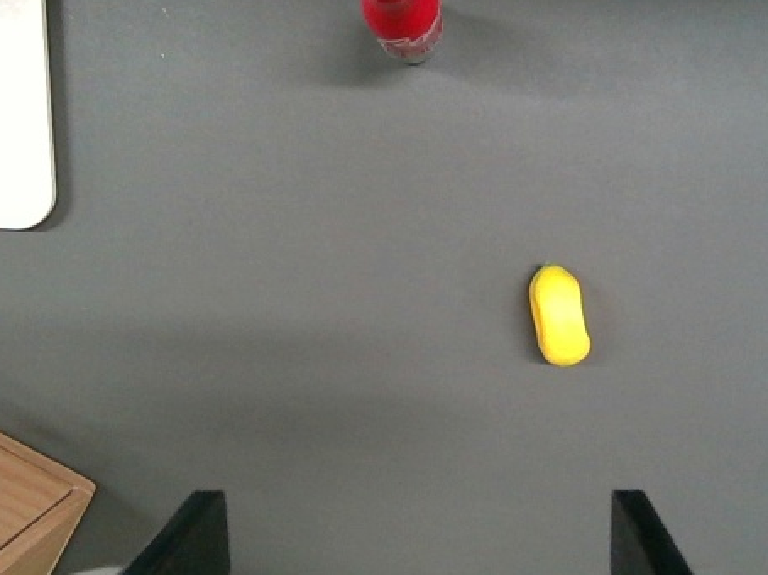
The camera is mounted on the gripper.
I'd like to know the width of the yellow lemon. (Unit: millimetres) Answer in JSON.
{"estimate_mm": 43}
I'm curious how long the yellow lemon is. (Unit: millimetres) Answer in JSON.
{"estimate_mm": 86}
How much distance separates the camera from the yellow lemon? (Unit: millimetres) Answer in JSON.
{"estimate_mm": 530}
